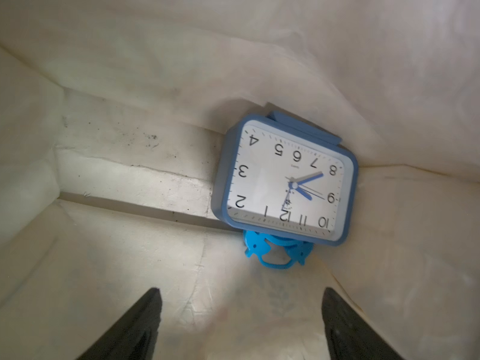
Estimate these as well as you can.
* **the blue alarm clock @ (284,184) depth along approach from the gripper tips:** 12 cm
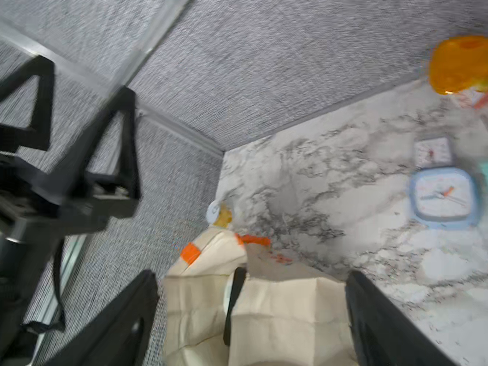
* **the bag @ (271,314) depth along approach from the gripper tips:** 17 cm
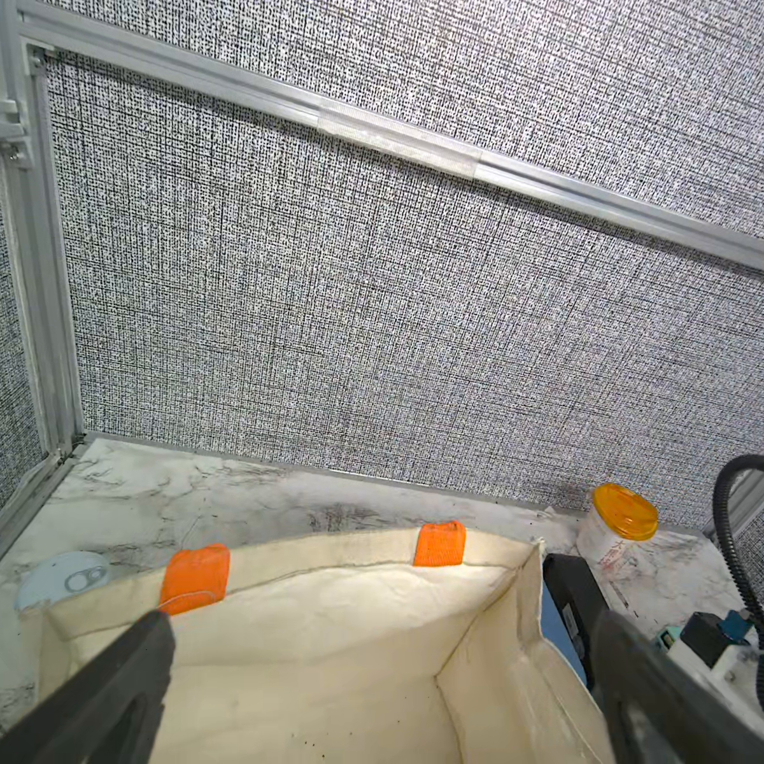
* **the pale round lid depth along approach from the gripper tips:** 22 cm
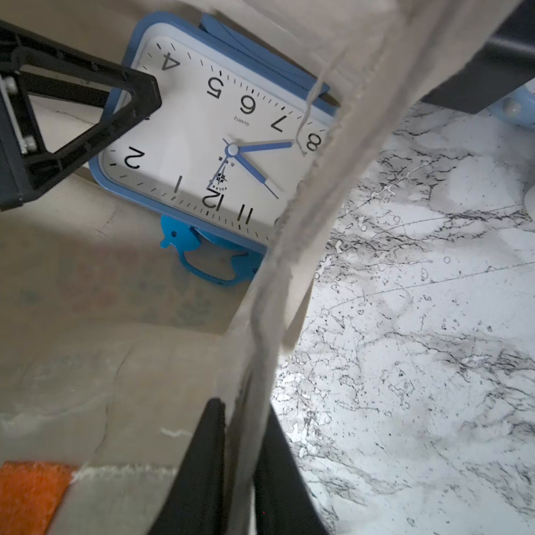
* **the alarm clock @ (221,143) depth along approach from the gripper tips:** 13 cm
